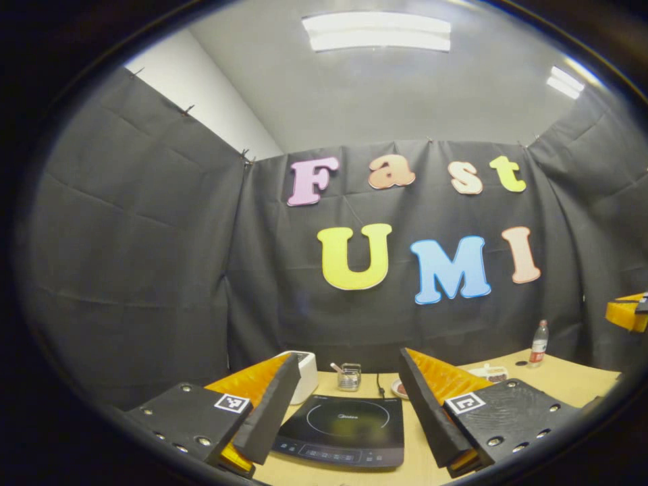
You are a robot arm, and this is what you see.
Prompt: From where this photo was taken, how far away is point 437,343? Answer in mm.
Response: 757

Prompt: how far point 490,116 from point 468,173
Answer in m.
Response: 1.730

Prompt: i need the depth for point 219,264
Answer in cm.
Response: 102.9

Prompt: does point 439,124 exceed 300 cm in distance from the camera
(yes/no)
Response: no

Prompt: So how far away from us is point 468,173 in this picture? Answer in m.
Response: 0.975

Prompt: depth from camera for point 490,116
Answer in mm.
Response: 1519

